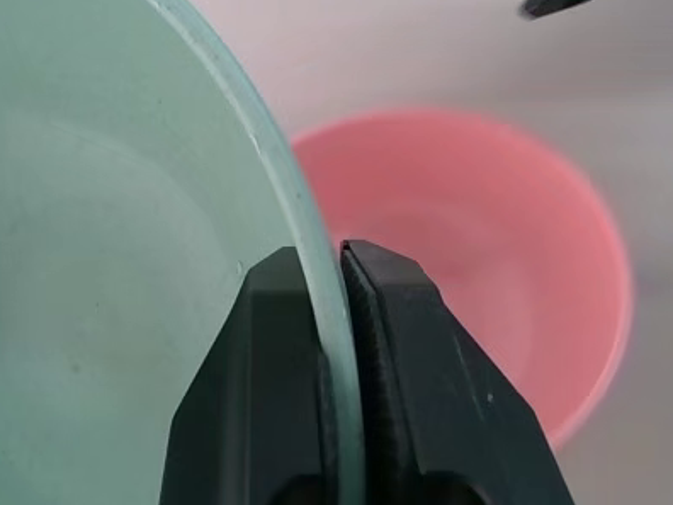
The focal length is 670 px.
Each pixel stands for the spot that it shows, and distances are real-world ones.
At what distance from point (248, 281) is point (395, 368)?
0.02m

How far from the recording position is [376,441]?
0.07m

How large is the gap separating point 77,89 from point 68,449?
2.87 inches

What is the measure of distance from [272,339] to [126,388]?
2.88 inches

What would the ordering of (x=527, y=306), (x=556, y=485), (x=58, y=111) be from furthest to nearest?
(x=527, y=306), (x=58, y=111), (x=556, y=485)

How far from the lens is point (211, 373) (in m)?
0.07

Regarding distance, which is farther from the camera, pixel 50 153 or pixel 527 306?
pixel 527 306

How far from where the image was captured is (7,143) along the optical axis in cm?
12.0

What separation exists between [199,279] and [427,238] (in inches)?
6.22

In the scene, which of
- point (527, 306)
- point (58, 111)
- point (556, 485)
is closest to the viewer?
point (556, 485)

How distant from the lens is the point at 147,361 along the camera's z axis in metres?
0.13

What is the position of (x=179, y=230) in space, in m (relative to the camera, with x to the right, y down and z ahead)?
(-0.028, -0.004, 0.117)

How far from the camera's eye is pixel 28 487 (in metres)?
0.13

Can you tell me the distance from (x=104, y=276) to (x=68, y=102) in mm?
34

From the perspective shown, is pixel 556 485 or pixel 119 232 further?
pixel 119 232

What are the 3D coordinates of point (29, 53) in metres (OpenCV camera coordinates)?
(-0.051, -0.033, 0.105)

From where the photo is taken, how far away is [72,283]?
0.13 metres

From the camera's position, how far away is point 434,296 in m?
0.07

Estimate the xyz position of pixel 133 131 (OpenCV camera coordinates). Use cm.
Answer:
(-3.5, -2.1, 11.0)

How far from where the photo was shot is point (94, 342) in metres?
0.13

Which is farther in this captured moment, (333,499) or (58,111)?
(58,111)

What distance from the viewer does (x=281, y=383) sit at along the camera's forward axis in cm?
6.4
